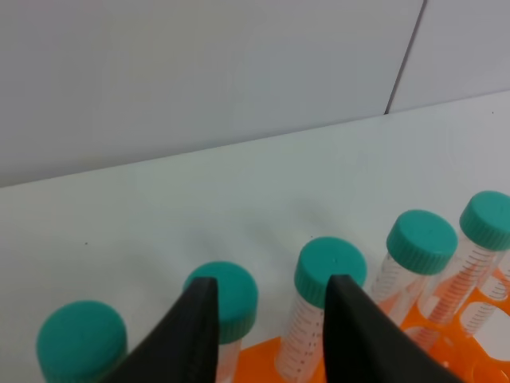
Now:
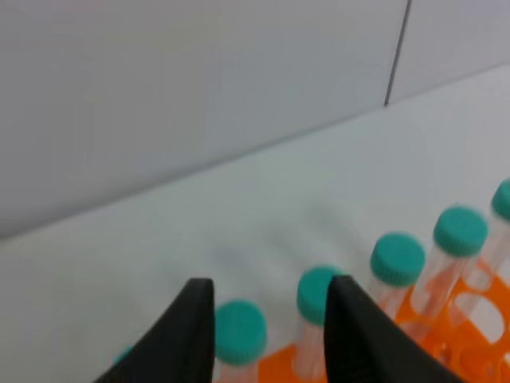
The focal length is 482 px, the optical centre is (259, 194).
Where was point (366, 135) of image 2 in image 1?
[365, 140]
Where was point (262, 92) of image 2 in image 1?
[262, 78]
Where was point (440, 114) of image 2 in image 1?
[442, 128]
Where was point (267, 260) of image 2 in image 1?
[252, 256]
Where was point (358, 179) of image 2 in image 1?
[356, 182]
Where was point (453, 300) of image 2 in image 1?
[466, 308]
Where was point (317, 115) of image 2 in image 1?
[316, 114]
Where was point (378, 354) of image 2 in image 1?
on the gripper
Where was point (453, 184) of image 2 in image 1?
[454, 198]
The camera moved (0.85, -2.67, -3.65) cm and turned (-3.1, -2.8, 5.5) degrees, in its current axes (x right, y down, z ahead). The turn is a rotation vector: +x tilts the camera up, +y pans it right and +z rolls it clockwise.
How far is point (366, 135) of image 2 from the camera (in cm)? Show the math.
Match in image 1: (365, 140)
Lens distortion: small
With the camera's turn undone = (365, 140) rotated by (3.1, 2.8, -5.5) degrees = (384, 101)
Shift in y = 101 − 135 = -34 px
Pixels from centre = 101 − 194 = -93 px
Depth = (focal length × move down − pixels from centre × move ahead) ÷ shift = (482 × (-2.67) − (-93) × (-3.65)) ÷ (-34) = (-1286.94 − 339.45) ÷ (-34) = -1626.39 ÷ (-34) = 47.8 cm
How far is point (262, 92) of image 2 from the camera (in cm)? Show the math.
Match in image 1: (262, 78)
Lens distortion: small
With the camera's turn undone = (262, 78) rotated by (3.1, 2.8, -5.5) degrees = (273, 49)
Shift in y = 49 − 92 = -43 px
Pixels from centre = 49 − 194 = -145 px
Depth = (focal length × move down − pixels from centre × move ahead) ÷ shift = (482 × (-2.67) − (-145) × (-3.65)) ÷ (-43) = (-1286.94 − 529.25) ÷ (-43) = -1816.19 ÷ (-43) = 42.2 cm
